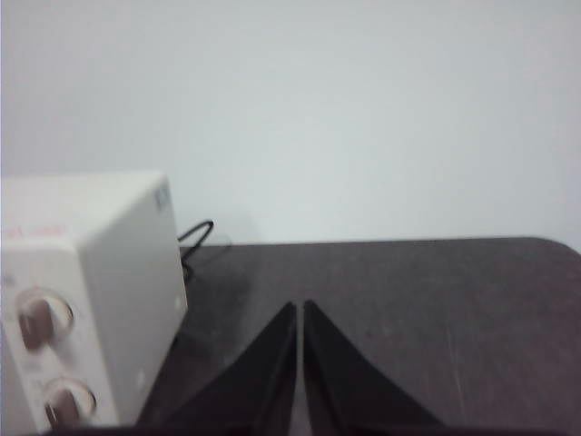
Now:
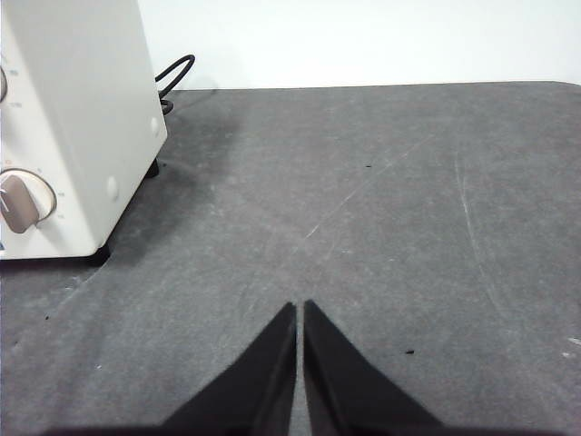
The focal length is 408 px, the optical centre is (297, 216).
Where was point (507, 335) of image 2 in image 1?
out of view
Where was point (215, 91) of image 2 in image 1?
[229, 247]
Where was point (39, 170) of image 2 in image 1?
[85, 379]
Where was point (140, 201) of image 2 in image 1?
[159, 376]
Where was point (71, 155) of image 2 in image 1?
[113, 366]
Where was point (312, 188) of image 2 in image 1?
hidden
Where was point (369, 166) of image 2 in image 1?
[368, 334]
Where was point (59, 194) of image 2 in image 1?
[99, 400]
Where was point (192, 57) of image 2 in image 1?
[211, 223]
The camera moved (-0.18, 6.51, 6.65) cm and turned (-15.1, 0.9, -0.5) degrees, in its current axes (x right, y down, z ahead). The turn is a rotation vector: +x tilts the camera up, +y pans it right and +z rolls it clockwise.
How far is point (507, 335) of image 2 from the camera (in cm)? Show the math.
In image 1: out of view, so can't triangulate
Depth by eye ≈ 25.9 cm
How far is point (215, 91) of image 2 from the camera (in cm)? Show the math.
In image 1: (229, 247)
Lens distortion: small
With the camera's turn undone = (229, 247) rotated by (15.1, -0.9, 0.5) degrees = (221, 138)
Parallax in y = 138 - 91 = 47 px
Pixels from centre = 138 - 216 = -78 px
Depth = (focal length · move down - pixels from centre · move ahead) / parallax = (408 · 6.51 - (-78) · 6.65) / 47 = (2656.08 - (-518.7)) / 47 = 3174.78 / 47 = 67.5 cm
